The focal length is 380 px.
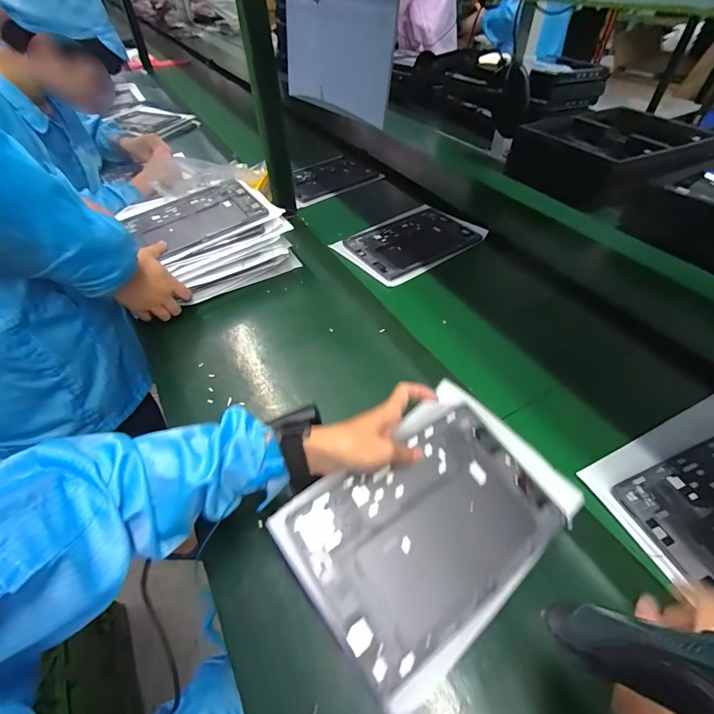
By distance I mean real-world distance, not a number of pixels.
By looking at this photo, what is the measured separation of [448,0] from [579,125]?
3.711 feet

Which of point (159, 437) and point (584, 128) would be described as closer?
point (159, 437)

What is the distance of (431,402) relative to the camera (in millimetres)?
466

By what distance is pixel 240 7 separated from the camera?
0.63m

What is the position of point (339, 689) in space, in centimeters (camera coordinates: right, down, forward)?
(-1.5, 29.3, 33.6)

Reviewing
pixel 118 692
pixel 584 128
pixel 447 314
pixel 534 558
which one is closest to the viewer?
pixel 534 558

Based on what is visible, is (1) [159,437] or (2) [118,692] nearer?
(1) [159,437]

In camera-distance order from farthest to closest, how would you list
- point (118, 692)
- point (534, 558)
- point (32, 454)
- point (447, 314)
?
point (118, 692), point (447, 314), point (534, 558), point (32, 454)

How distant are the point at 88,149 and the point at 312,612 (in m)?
1.42

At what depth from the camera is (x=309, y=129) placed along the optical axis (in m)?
1.41

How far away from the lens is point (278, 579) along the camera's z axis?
396 mm

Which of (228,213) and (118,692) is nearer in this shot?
(228,213)

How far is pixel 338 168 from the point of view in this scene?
112.2cm

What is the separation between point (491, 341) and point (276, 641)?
48.4 cm

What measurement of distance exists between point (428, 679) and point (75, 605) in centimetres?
28.1

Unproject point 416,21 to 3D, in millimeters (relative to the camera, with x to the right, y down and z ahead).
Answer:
(269, -1506, 1713)

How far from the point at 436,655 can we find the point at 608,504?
25.4 cm

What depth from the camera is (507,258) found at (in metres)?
0.76

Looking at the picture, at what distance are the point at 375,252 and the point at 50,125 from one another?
866mm

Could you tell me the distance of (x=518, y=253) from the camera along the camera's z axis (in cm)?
76.5

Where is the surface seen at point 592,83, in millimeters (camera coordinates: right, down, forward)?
(675, -785, 1094)

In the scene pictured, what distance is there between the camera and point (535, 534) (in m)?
0.40

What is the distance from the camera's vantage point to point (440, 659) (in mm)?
327
